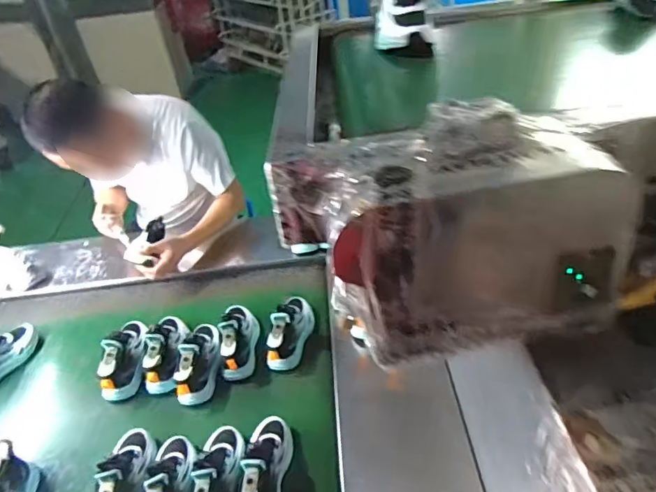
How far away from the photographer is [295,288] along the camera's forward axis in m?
1.44

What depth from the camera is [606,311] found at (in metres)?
0.47

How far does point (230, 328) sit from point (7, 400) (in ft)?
1.93

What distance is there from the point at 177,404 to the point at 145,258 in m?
0.38

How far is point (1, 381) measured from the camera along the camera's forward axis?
120.5 cm

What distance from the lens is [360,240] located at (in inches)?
16.69

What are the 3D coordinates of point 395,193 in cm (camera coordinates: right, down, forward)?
(5.7, -4.4, 40.2)

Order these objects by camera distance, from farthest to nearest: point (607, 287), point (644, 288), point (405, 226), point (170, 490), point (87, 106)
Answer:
point (87, 106) → point (170, 490) → point (644, 288) → point (607, 287) → point (405, 226)

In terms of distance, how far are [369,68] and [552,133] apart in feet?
1.21

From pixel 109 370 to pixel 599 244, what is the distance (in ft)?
3.26

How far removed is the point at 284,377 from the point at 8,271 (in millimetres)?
995

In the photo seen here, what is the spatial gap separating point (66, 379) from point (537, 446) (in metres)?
1.19

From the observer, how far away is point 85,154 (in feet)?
4.17

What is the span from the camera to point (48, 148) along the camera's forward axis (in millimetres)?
1216

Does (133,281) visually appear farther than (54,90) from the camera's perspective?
Yes

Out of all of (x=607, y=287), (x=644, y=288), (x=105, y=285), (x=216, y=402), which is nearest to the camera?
(x=607, y=287)

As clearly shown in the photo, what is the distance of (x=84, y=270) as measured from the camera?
1.43 metres

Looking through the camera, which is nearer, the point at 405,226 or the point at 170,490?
the point at 405,226

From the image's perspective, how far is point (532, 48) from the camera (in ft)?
3.56

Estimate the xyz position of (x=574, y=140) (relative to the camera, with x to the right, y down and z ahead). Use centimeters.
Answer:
(22.7, -9.8, 42.6)

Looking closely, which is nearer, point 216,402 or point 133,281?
point 216,402

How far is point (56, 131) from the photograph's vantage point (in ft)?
3.94

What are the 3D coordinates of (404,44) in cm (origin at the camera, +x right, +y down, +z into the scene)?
(11.1, -29.0, 68.7)
